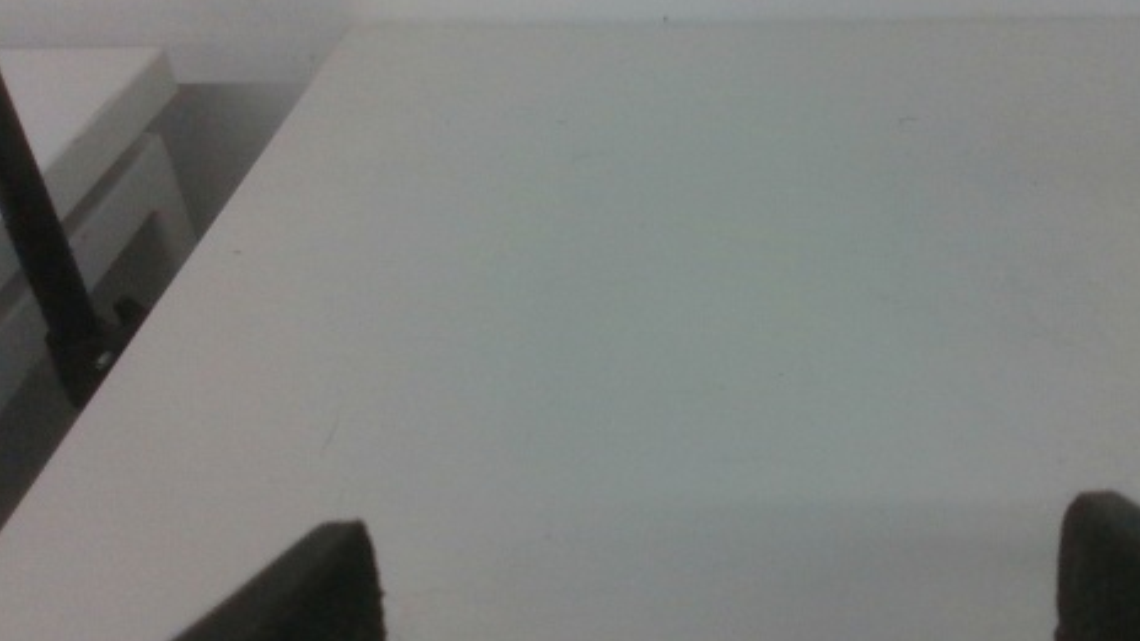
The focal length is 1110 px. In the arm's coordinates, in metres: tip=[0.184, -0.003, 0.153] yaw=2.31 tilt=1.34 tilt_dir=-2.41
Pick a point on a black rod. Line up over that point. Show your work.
Black rod: at (6, 155)
Spot straight below the gripper: below the image
Offset right in the image ≈ -0.250 m
Offset up in the image ≈ 0.284 m
Image right, in the arm's axes = (cos(yaw), sin(yaw)) = (cos(2.31), sin(2.31)) = (-0.674, 0.739)
Image up, in the arm's axes = (-sin(yaw), cos(yaw)) = (-0.739, -0.674)
Move = offset right * image right + offset up * image up = -0.250 * (-0.674, 0.739) + 0.284 * (-0.739, -0.674) = (-0.041, -0.376) m
Target = tip + move = (0.184, -0.003) + (-0.041, -0.376) = (0.143, -0.379) m
Length of the move = sqrt((-0.041)^2 + (-0.376)^2) = 0.378 m
Lined up before moving (within 0.02 m)? 0.378 >= 0.02, so no
